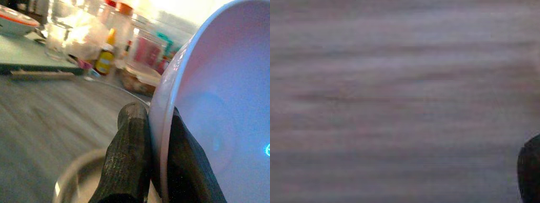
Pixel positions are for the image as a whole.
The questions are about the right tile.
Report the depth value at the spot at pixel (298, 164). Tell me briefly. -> 22 cm from the camera.
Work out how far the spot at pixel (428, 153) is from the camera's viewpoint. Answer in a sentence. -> That's 23 cm.
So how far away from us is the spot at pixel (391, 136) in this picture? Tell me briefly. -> About 24 cm from the camera.
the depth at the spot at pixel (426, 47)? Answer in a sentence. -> I'd say 33 cm.
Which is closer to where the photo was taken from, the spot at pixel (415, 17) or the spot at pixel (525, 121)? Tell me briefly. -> The spot at pixel (525, 121).
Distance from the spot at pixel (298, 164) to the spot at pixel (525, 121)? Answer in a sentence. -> I get 13 cm.
